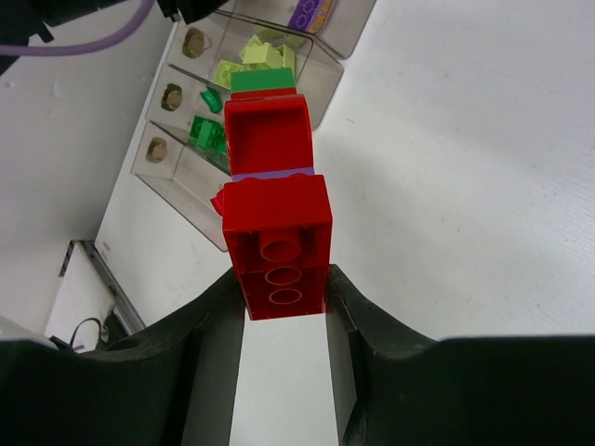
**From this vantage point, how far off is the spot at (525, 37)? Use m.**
0.287 m

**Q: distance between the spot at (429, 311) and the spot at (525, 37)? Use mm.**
236 mm

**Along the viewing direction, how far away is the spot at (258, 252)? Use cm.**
12.1 cm

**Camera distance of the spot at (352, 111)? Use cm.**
37.9 cm

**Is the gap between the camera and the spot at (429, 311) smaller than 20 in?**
Yes

